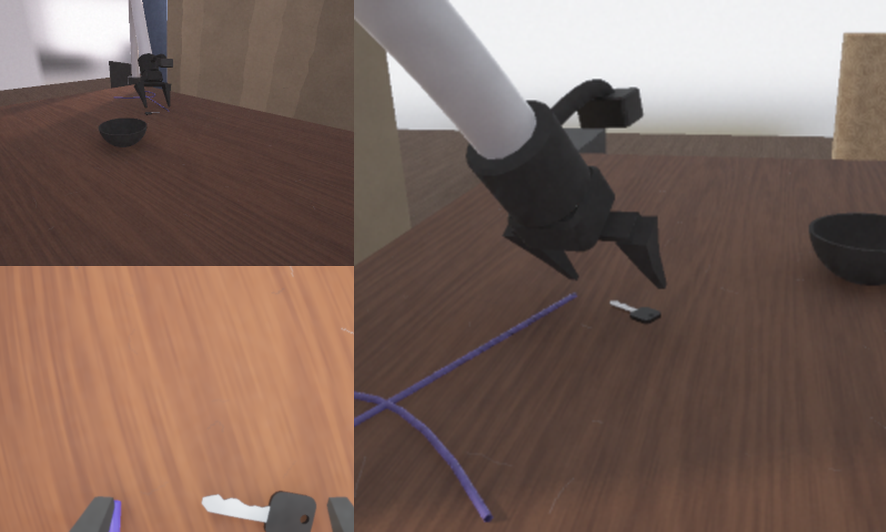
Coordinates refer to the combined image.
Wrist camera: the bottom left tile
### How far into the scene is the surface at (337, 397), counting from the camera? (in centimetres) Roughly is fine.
14 cm

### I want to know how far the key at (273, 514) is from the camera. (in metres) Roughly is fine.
0.13 m

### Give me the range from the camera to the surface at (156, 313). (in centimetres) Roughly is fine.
15 cm

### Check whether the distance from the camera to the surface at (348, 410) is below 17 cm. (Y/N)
Y

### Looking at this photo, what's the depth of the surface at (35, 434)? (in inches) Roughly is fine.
6 in

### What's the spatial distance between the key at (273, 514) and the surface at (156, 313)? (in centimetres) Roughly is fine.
10 cm

